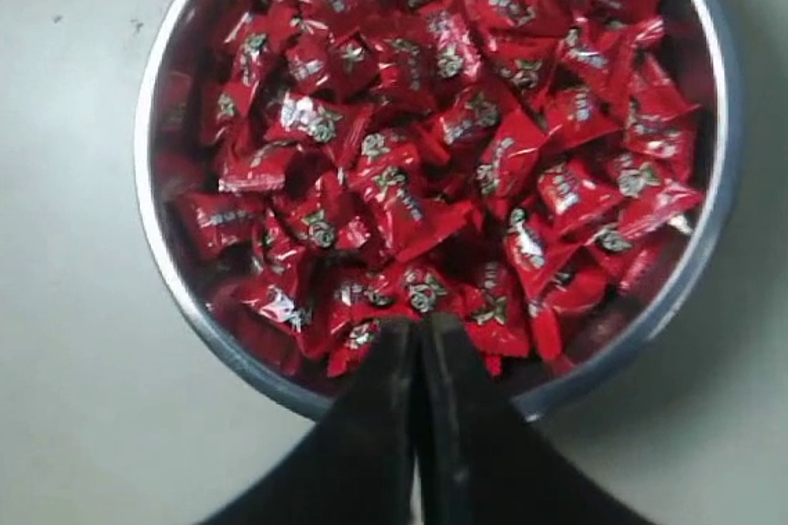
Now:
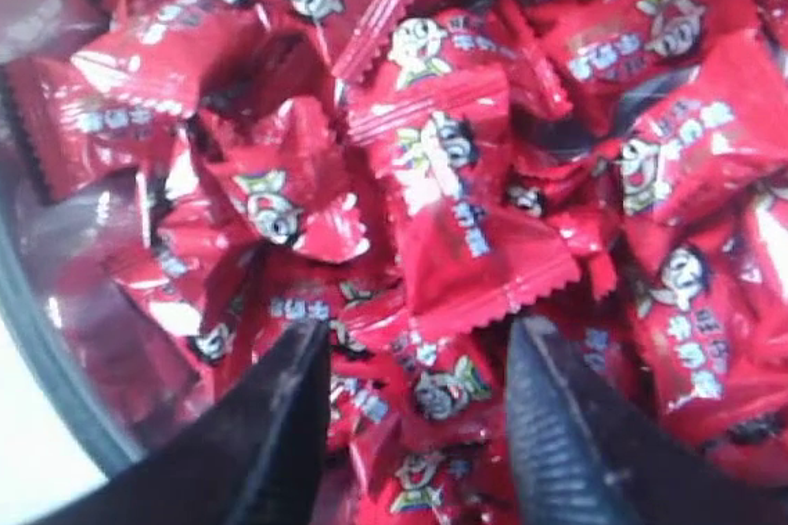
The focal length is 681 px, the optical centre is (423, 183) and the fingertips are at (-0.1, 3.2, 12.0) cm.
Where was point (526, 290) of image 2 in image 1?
[445, 233]
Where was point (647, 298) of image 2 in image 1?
[505, 234]
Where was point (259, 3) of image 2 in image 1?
[298, 142]
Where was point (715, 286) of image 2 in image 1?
[531, 219]
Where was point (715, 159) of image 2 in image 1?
[511, 159]
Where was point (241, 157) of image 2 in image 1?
[302, 209]
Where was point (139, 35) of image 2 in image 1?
[247, 164]
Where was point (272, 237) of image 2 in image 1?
[323, 244]
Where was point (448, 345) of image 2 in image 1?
[418, 268]
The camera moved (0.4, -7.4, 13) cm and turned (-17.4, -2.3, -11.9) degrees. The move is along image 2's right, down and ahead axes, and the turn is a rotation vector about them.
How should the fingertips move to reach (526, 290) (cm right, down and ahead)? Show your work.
In image 1: (445, 233)
Lens distortion: small
Corrected for the turn = (445, 233) rotated by (17.4, 2.3, 11.9) degrees = (484, 31)
Parallax in y = 31 - 290 = -259 px
Pixels from centre = 31 - 183 = -152 px
Depth = (focal length * move down - pixels from centre * move ahead) / parallax = (681 * (-7.4) - (-152) * 13) / (-259) = (-5039.4 - (-1976)) / (-259) = -3063.4 / (-259) = 11.8 cm
Right of the camera = (x - centre x) * depth / focal length = (526 - 423) * 11.8 / 681 = 1.8 cm
Down from the camera = (y - centre y) * depth / focal length = (290 - 183) * 11.8 / 681 = 1.9 cm
From the fingertips = (right, down, depth) - fingertips = (1.8, 1.9, 11.8) - (-0.1, 3.2, 12.0) = (1.9, -1.3, -0.2) cm
Between the fingers? maybe
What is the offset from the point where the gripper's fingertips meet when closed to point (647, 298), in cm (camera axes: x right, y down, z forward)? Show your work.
In image 1: (505, 234)
Lens distortion: small
Corrected for the turn = (505, 234) rotated by (17.4, 2.3, 11.9) degrees = (544, 45)
Parallax in y = 45 - 298 = -253 px
Pixels from centre = 45 - 183 = -138 px
Depth = (focal length * move down - pixels from centre * move ahead) / parallax = (681 * (-7.4) - (-138) * 13) / (-253) = (-5039.4 - (-1794)) / (-253) = -3245.4 / (-253) = 12.8 cm
Right of the camera = (x - centre x) * depth / focal length = (647 - 423) * 12.8 / 681 = 4.2 cm
Down from the camera = (y - centre y) * depth / focal length = (298 - 183) * 12.8 / 681 = 2.2 cm
From the fingertips = (right, down, depth) - fingertips = (4.2, 2.2, 12.8) - (-0.1, 3.2, 12.0) = (4.3, -1.0, 0.8) cm
Between the fingers? maybe
